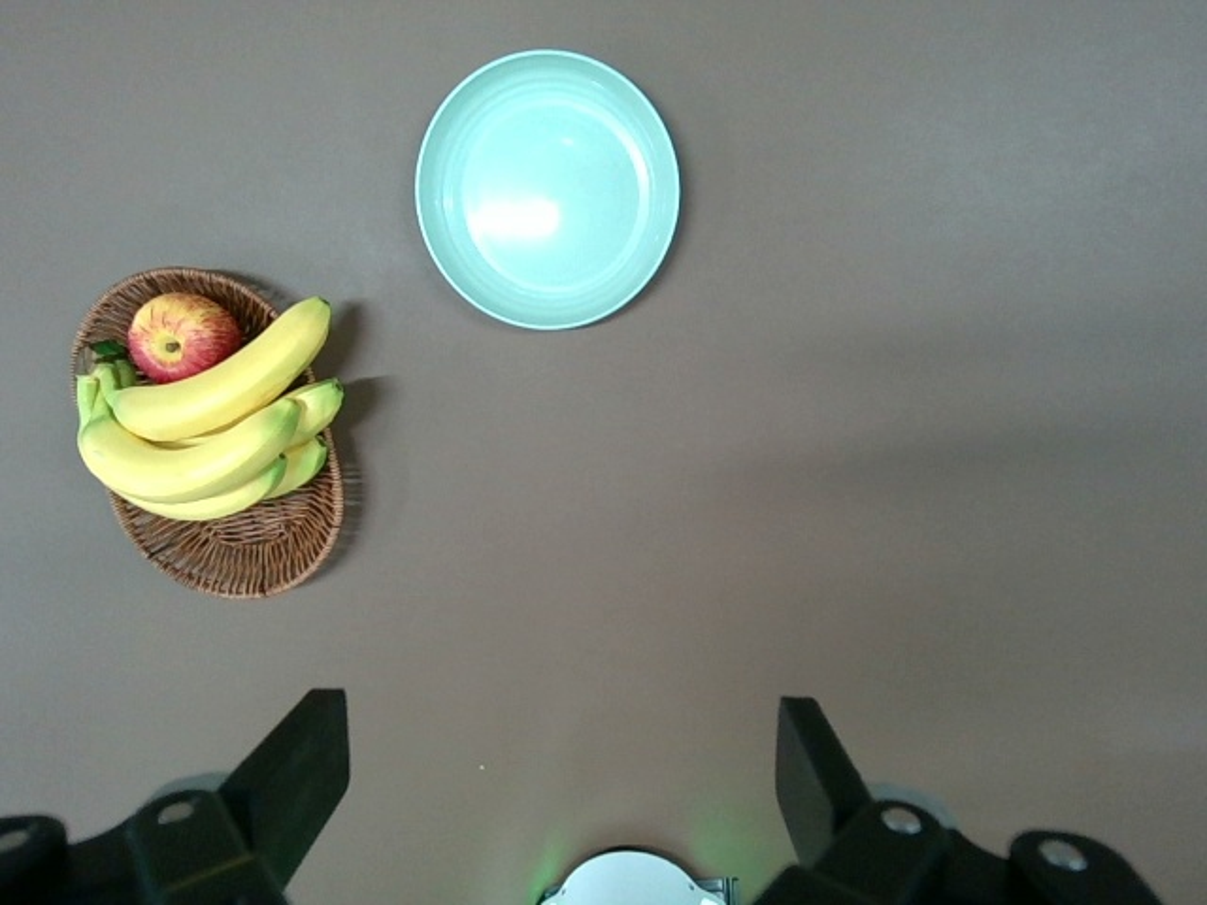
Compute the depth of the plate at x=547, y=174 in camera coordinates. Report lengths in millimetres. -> Depth: 558 millimetres.
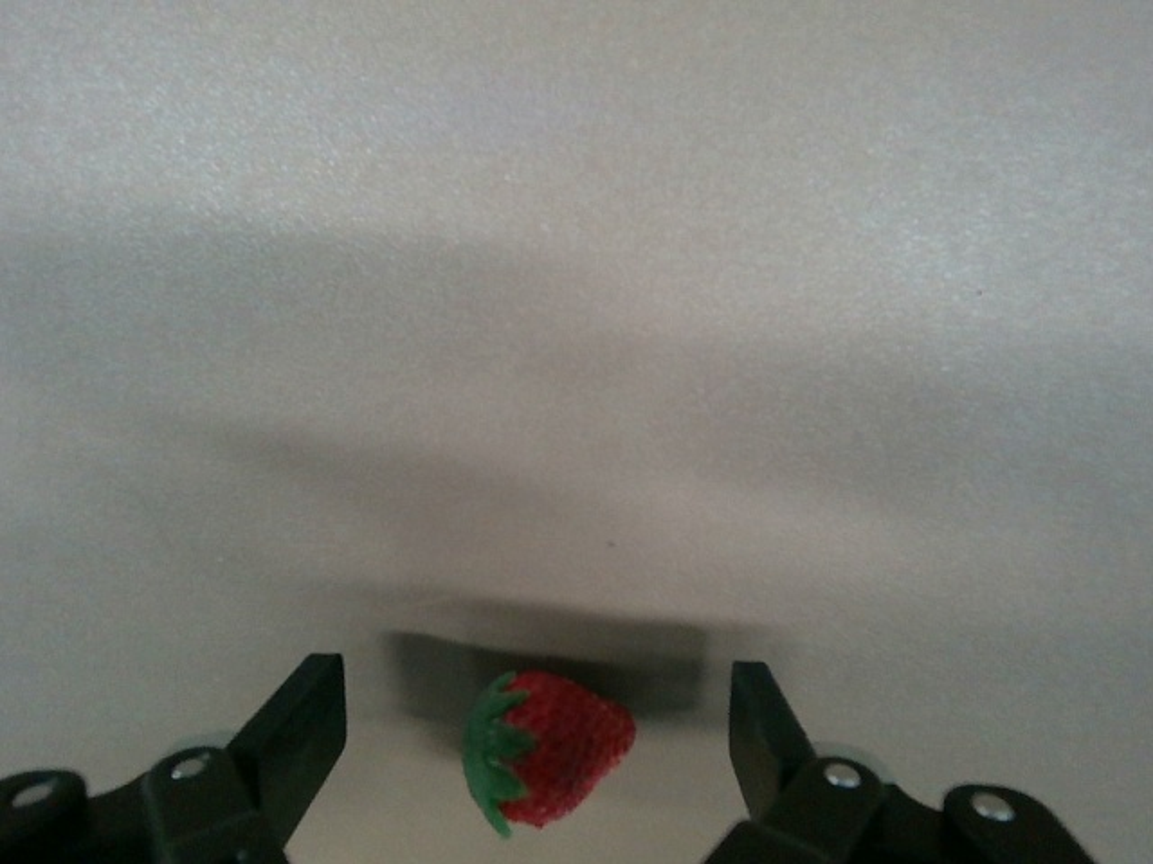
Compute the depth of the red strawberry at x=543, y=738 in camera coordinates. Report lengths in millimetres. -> Depth: 140 millimetres.
